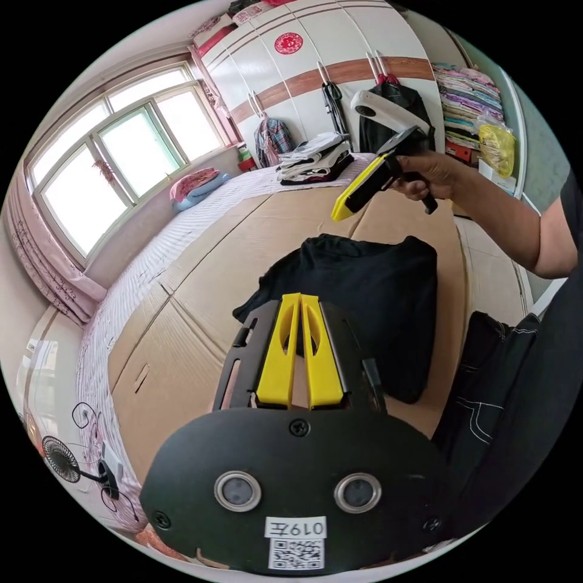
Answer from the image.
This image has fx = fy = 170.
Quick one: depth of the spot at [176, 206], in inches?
74.4
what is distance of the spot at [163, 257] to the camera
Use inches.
42.5
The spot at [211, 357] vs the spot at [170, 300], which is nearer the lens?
spot at [211, 357]
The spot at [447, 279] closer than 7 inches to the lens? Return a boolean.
false
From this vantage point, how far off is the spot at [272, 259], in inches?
20.3
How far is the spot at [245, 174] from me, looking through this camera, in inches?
71.1
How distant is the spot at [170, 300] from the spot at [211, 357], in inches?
16.3
